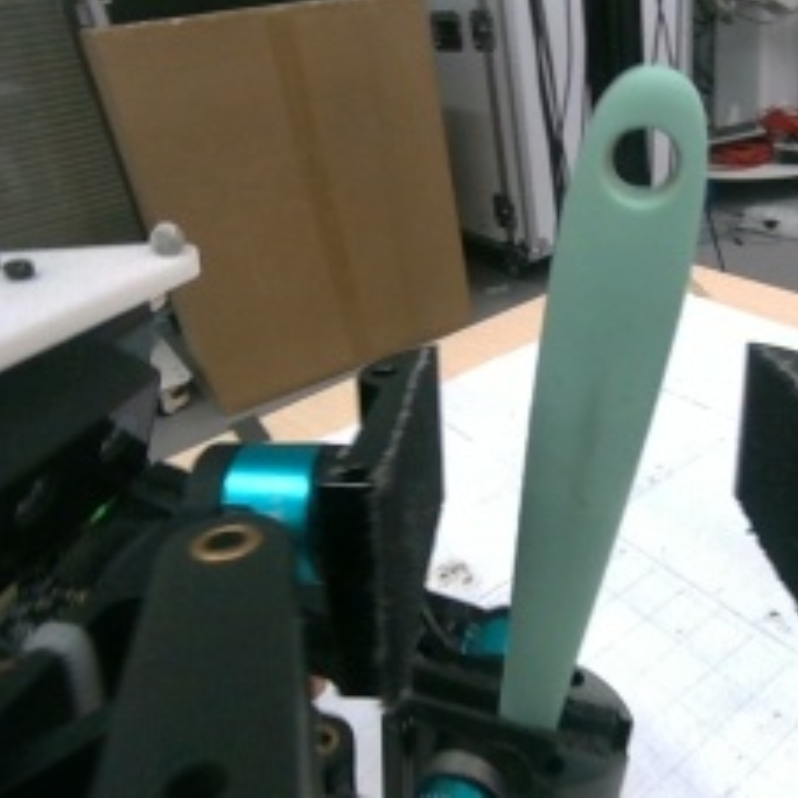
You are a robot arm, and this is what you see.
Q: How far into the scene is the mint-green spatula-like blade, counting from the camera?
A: 82 millimetres
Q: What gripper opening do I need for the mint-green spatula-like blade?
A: 14 millimetres
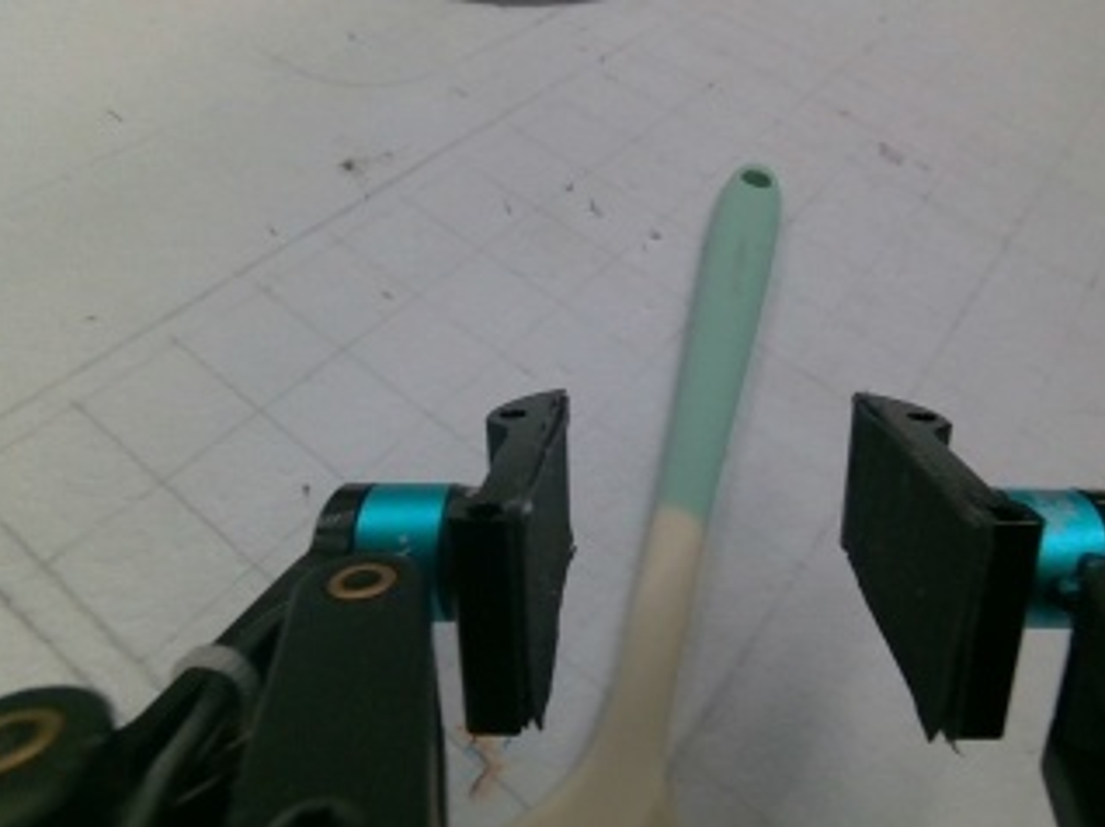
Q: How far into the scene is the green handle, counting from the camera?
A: 184 millimetres
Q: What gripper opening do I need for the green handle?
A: 13 millimetres
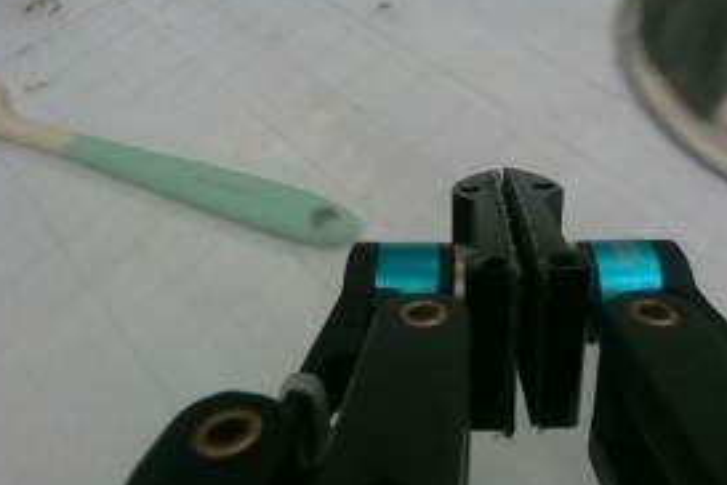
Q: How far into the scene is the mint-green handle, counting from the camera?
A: 170 millimetres
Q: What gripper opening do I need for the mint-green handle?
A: 14 millimetres
